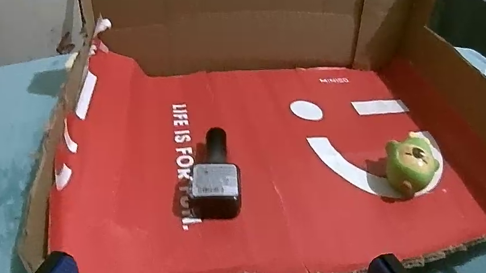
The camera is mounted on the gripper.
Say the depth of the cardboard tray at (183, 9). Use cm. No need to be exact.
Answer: Approximately 32 cm.
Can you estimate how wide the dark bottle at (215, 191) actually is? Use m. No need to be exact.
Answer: Approximately 0.03 m.
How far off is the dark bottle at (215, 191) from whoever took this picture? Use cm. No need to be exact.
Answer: Approximately 22 cm.
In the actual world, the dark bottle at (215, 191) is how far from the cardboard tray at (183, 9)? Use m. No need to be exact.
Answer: Approximately 0.20 m.
